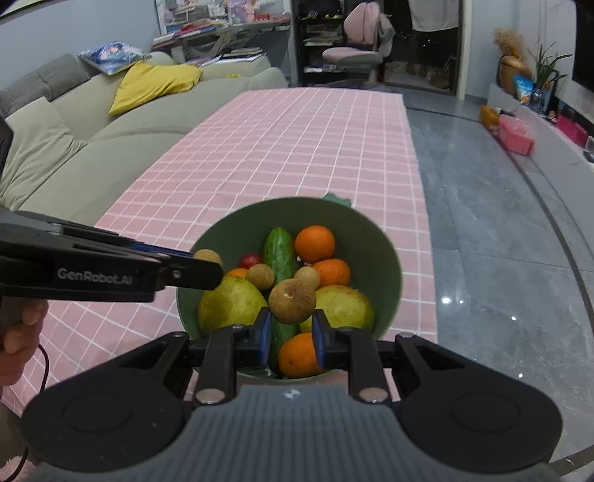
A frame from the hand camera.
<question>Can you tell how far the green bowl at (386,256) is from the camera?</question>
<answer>244 mm.</answer>
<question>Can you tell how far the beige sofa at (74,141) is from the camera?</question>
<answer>769 mm.</answer>
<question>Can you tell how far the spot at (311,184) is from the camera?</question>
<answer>455 mm.</answer>
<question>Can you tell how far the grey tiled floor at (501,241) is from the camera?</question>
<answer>852 mm.</answer>
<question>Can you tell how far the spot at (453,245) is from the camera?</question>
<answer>875 mm.</answer>
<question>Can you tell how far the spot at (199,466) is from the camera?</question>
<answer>34 mm.</answer>
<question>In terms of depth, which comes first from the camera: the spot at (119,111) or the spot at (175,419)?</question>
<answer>The spot at (175,419).</answer>
